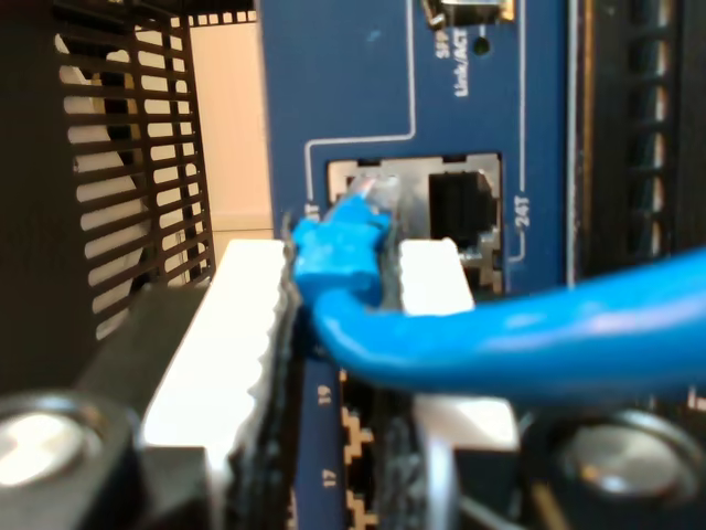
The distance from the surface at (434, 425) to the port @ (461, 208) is 4.5 cm.
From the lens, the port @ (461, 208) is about 10.3 cm away.
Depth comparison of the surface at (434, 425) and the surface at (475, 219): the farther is the surface at (475, 219).
